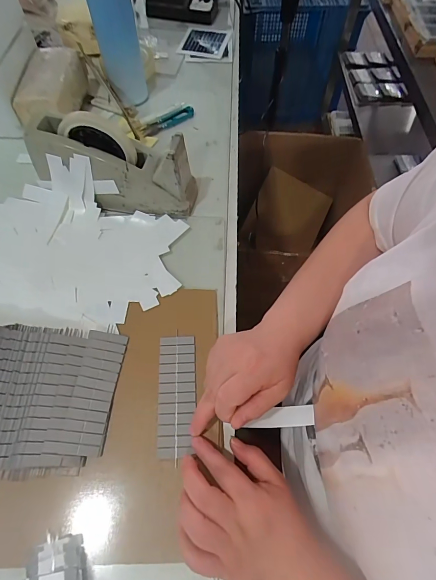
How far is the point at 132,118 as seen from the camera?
58.1cm

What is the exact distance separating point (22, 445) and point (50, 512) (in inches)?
2.62

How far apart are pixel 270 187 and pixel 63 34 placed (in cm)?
64.8

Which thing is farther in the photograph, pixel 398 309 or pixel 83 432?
pixel 83 432

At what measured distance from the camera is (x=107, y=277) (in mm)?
425

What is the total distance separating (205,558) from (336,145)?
101.4cm

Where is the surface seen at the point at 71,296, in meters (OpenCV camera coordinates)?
(-0.178, 0.008, 0.412)

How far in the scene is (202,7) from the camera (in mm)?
747

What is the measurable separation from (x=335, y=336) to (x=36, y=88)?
575 mm

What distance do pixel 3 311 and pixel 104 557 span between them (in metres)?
0.282

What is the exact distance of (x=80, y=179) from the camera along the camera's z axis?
0.452 metres

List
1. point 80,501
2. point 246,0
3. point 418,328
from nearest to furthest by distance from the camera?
point 418,328
point 80,501
point 246,0

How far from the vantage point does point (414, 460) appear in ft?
0.735

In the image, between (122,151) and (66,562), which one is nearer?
(66,562)

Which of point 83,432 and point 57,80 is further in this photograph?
point 57,80

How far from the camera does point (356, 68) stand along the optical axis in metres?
1.262

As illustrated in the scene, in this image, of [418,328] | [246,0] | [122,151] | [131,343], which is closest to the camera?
[418,328]

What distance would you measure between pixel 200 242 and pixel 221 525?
1.062 feet

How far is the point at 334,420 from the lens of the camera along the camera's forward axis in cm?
29.4

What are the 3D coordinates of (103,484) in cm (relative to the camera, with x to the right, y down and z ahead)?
(-10.8, 18.5, 32.0)

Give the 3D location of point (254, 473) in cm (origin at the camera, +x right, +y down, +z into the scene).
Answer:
(3.5, 17.6, 32.4)

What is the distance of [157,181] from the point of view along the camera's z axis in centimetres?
45.0

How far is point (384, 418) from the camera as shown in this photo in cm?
25.0
